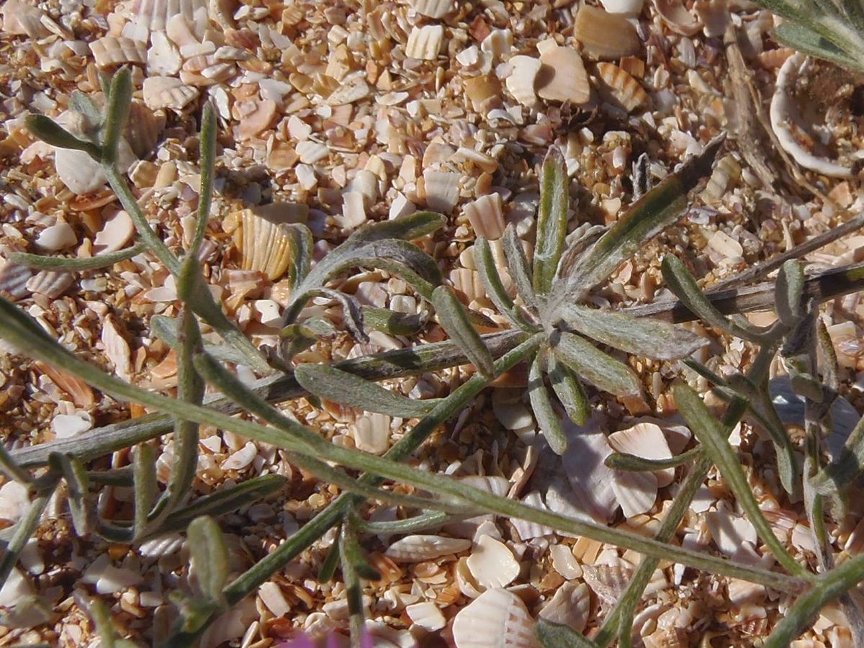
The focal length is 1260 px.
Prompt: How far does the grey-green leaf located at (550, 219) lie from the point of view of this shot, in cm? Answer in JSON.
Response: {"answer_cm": 18.3}

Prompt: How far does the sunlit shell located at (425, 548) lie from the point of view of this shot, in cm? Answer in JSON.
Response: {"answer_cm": 18.5}

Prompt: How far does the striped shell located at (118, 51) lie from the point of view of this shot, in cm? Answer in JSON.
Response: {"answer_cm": 21.5}

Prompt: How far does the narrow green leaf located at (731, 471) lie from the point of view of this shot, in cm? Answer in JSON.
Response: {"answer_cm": 15.6}

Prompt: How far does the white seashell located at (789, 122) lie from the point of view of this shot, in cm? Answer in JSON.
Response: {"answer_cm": 22.4}

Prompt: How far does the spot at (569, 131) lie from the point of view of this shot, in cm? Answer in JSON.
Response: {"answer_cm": 21.2}

